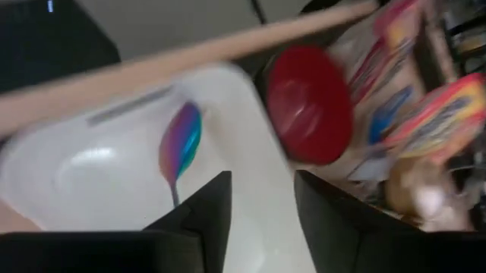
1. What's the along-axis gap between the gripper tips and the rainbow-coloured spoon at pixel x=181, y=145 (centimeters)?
8.1 centimeters.
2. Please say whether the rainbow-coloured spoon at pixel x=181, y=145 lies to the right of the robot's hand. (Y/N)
N.
